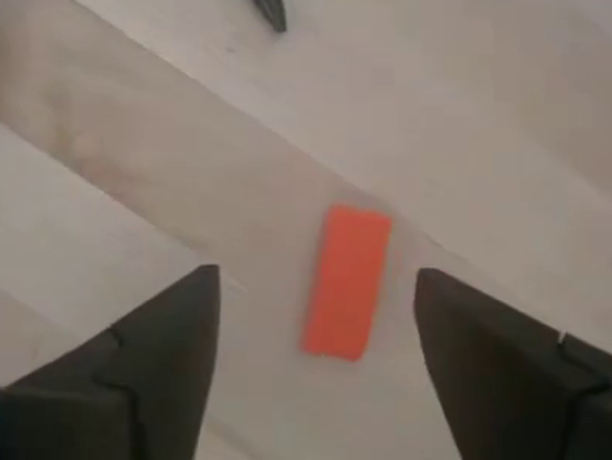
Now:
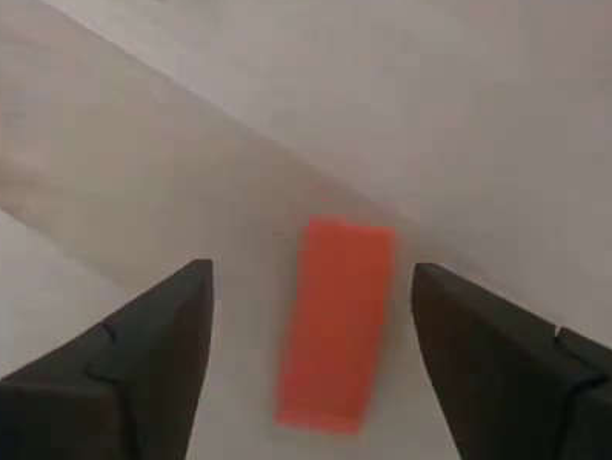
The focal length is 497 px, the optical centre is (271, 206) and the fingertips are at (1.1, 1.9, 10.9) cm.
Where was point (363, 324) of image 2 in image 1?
[367, 283]
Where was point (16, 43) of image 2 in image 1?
[125, 75]
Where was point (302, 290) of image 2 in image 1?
[324, 256]
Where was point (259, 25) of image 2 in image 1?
[301, 74]
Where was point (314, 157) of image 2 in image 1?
[334, 164]
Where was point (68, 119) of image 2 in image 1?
[162, 131]
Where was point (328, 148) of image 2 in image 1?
[344, 158]
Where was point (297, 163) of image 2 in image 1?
[322, 168]
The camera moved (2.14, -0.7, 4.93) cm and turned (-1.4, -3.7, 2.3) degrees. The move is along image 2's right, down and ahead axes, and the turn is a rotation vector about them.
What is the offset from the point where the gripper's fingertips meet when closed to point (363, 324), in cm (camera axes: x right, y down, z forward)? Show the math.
In image 1: (367, 283)
Lens distortion: small
Without the rotation = (367, 283) rotated by (1.4, 3.7, -2.3) degrees = (403, 267)
Shift in y = 267 - 324 = -57 px
Pixels from centre = 267 - 206 = 61 px
Depth = (focal length * move down - pixels from centre * move ahead) / shift = (497 * (-0.7) - 61 * 4.93) / (-57) = (-347.9 - 300.73) / (-57) = -648.63 / (-57) = 11.4 cm
Right of the camera = (x - centre x) * depth / focal length = (363 - 271) * 11.4 / 497 = 2.1 cm
Down from the camera = (y - centre y) * depth / focal length = (324 - 206) * 11.4 / 497 = 2.7 cm
From the fingertips = (right, down, depth) - fingertips = (2.1, 2.7, 11.4) - (1.1, 1.9, 10.9) = (1.0, 0.8, 0.5) cm
Would closing now pinch that exact spot? yes
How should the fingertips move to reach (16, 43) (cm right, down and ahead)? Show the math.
In image 1: (125, 75)
Lens distortion: small
Without the rotation = (125, 75) rotated by (1.4, 3.7, -2.3) degrees = (153, 70)
Shift in x = 153 - 16 = 137 px
Pixels from centre = 153 - 271 = -118 px
Depth = (focal length * move right - pixels from centre * move ahead) / shift = (497 * 2.14 - (-118) * 4.93) / 137 = (1063.58 - (-581.74)) / 137 = 1645.32 / 137 = 12.0 cm
Right of the camera = (x - centre x) * depth / focal length = (16 - 271) * 12.0 / 497 = -6.2 cm
Down from the camera = (y - centre y) * depth / focal length = (43 - 206) * 12.0 / 497 = -3.9 cm
From the fingertips = (right, down, depth) - fingertips = (-6.2, -3.9, 12.0) - (1.1, 1.9, 10.9) = (-7.3, -5.8, 1.1) cm
Would closing now pinch that exact spot? no
